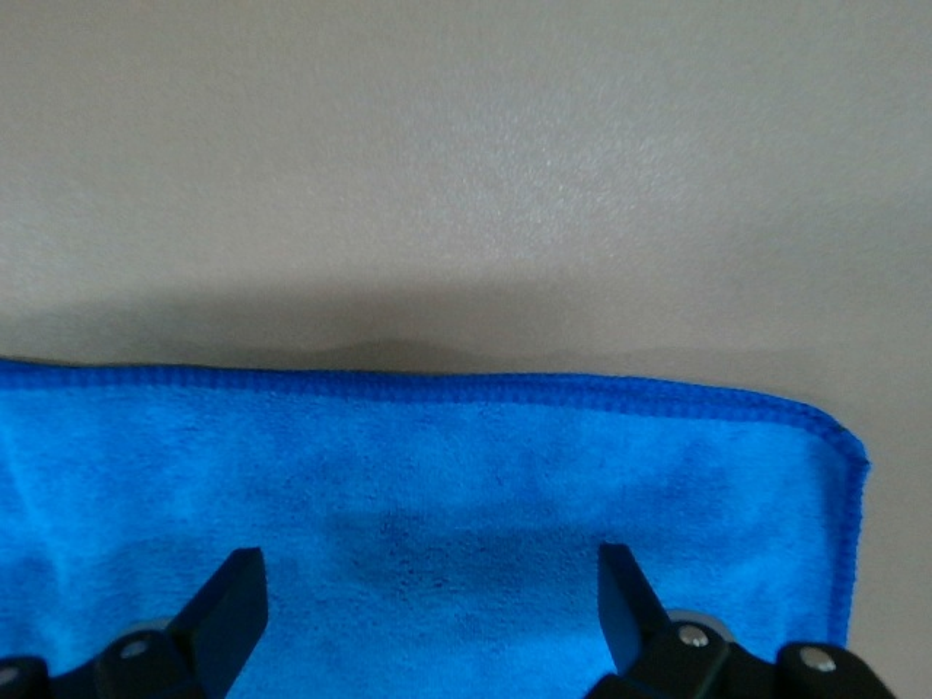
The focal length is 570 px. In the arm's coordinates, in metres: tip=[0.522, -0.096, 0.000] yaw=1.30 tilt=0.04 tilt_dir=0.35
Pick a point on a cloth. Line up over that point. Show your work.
Cloth: pixel (439, 540)
Going straight down, the gripper lands at: (432, 551)
Gap right in the image ≈ 0.002 m
Gap up in the image ≈ 0.003 m
Image right, in the arm's axes = (cos(yaw), sin(yaw)) = (cos(1.30), sin(1.30)) = (0.267, 0.964)
Image up, in the arm's axes = (-sin(yaw), cos(yaw)) = (-0.964, 0.267)
Move = gap right * image right + gap up * image up = 0.002 * (0.267, 0.964) + 0.003 * (-0.964, 0.267) = (-0.002, 0.003) m
Goal = tip + move = (0.522, -0.096) + (-0.002, 0.003) = (0.520, -0.093) m
Length of the move = sqrt((-0.002)^2 + 0.003^2) = 0.004 m
Lined up already (within 0.02 m)? 0.004 < 0.02, so yes
